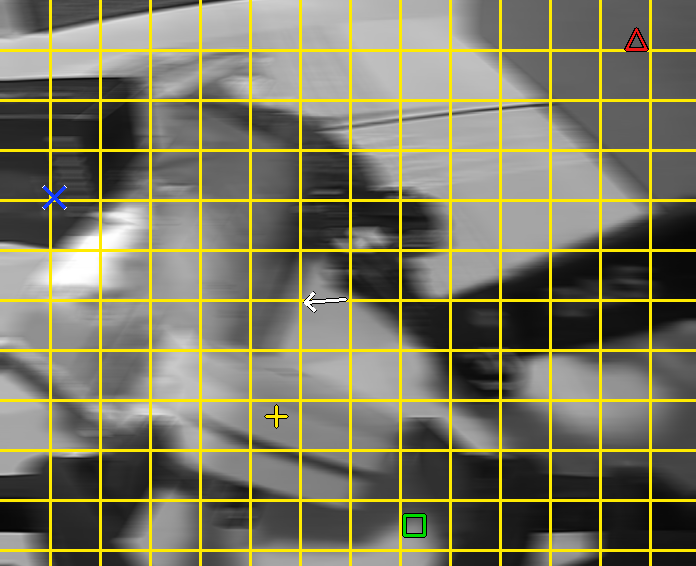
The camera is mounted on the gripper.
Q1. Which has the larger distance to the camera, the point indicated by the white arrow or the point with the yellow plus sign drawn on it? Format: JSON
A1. {"answer": "point indicated by the white arrow"}

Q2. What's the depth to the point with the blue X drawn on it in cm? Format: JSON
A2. {"answer_cm": 24.5}

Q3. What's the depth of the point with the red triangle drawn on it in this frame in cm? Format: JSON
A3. {"answer_cm": 27.9}

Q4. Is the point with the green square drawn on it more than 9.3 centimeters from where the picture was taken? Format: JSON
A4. {"answer": true}

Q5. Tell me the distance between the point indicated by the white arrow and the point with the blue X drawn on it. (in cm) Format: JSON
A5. {"answer_cm": 12.8}

